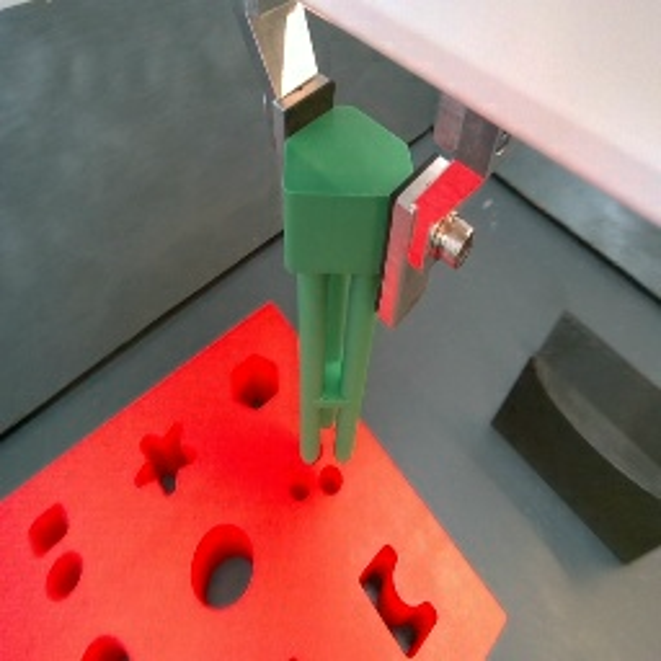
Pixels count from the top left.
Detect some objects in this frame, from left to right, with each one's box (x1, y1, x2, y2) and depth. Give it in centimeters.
- red board with holes: [0, 305, 503, 661]; 24.2 cm
- black curved block: [493, 315, 661, 560]; 34.6 cm

